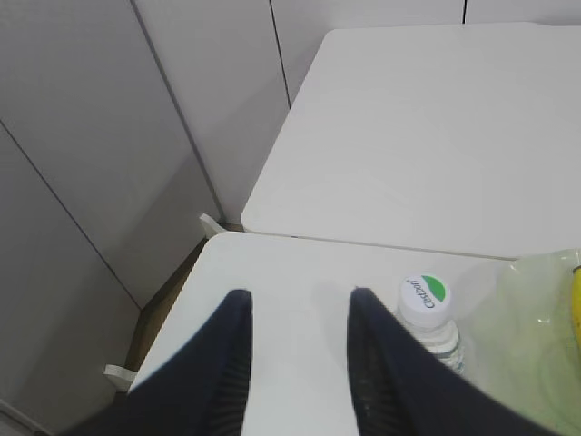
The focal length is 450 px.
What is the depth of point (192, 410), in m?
0.067
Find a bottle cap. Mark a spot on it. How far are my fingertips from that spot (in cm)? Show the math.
Where the fingertips would meet: pixel (299, 320), depth ≈ 12.0 cm
Bottle cap: pixel (424, 295), depth ≈ 27.5 cm
Forward = object depth - fingertip depth = 27.5 - 12.0 = 15.5 cm
Right of the fingertips ≈ 8.0 cm
Down from the fingertips ≈ 2.5 cm
Distance = sqrt(forward^2 + right^2 + down^2) = sqrt(15.5^2 + 8.0^2 + 2.5^2) = 17.6 cm
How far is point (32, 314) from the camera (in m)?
0.917
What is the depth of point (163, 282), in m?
1.387
